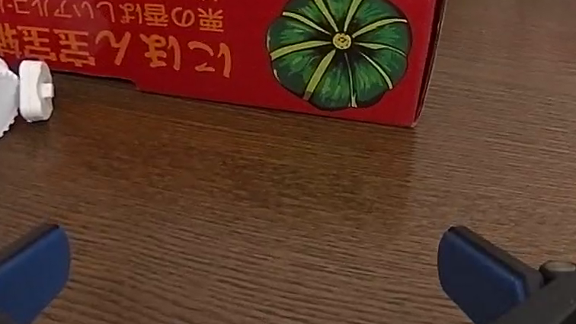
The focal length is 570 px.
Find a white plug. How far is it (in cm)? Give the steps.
Pixel: (36, 89)
Edge pixels: (35, 60), (37, 122)
Size in the image = √((37 - 35)² + (122 - 60)²) = 62 px
Actual size ≈ 2.8 cm
Distance from the camera = focal length · actual size / size in the image = 570 · 2.8 / 62 = 25.7 cm
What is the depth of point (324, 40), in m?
0.230
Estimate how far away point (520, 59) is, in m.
0.299
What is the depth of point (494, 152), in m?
0.233
